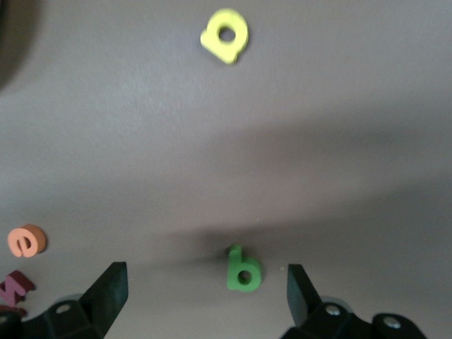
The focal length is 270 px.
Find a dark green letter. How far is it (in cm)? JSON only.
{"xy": [245, 268], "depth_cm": 19.2}
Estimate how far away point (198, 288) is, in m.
0.21
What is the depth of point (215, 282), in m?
0.21
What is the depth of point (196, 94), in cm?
17.9
